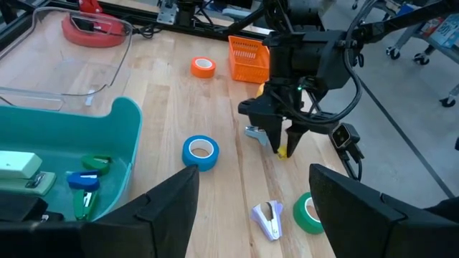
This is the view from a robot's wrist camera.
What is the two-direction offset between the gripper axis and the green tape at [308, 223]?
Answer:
0.105 meters right; 0.192 meters down
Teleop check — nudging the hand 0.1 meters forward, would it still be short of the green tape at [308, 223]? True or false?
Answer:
True
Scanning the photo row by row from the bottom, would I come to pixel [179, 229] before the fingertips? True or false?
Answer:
True
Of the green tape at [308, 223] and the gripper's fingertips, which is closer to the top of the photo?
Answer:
The gripper's fingertips
